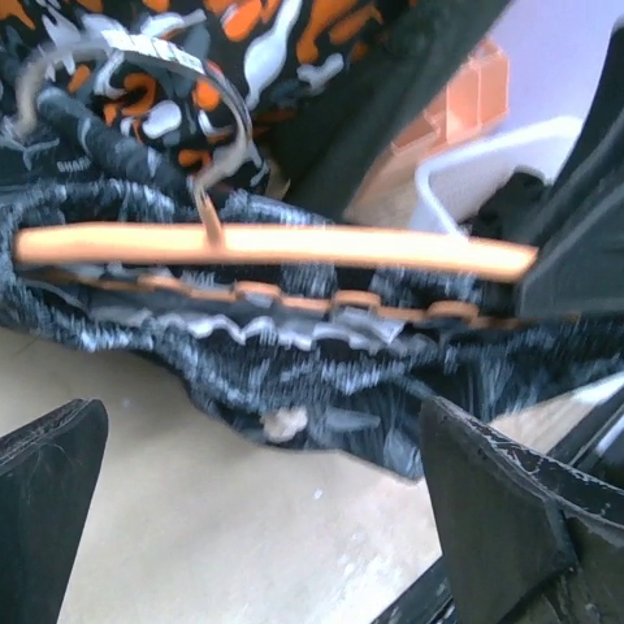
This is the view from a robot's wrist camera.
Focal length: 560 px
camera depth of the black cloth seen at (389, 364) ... 23.7cm
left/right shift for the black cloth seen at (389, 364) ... 5.0cm right
